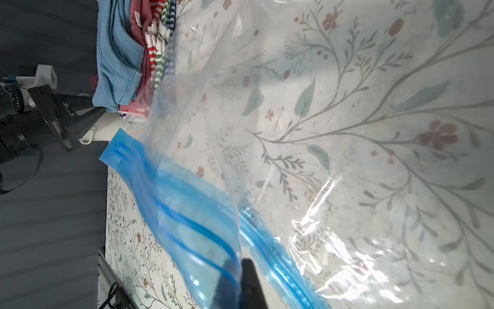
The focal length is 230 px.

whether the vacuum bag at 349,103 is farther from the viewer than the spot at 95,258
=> nope
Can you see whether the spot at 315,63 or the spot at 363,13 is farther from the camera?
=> spot at 315,63
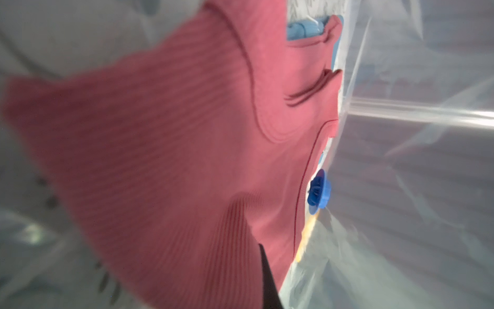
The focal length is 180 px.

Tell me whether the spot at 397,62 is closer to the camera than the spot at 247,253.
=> nope
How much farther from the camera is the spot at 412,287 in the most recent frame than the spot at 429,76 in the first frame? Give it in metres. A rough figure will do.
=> 0.28
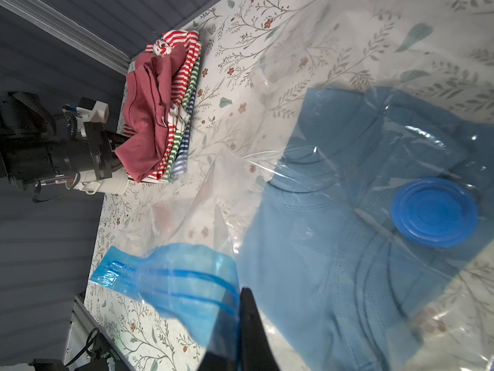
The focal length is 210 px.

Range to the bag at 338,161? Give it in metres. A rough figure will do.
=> 0.24
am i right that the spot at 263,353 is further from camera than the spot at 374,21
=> nope
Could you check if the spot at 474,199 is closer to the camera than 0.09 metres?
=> nope
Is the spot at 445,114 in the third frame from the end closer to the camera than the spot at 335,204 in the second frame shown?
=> yep
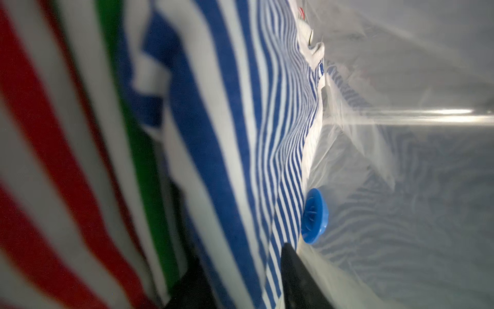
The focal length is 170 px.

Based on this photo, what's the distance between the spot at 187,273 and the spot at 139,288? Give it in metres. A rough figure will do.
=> 0.02
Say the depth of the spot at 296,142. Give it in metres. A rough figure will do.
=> 0.16
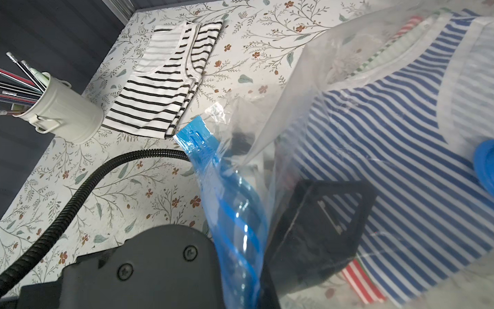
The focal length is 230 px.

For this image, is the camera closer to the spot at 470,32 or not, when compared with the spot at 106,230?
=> yep
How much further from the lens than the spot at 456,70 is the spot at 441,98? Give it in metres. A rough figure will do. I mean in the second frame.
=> 0.07
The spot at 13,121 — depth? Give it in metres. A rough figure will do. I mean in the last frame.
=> 0.54
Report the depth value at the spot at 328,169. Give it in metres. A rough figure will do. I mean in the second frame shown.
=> 0.58
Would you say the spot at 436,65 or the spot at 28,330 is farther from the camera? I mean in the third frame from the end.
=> spot at 28,330
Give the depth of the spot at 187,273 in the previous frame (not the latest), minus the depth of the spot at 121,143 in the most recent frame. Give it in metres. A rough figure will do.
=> -0.39
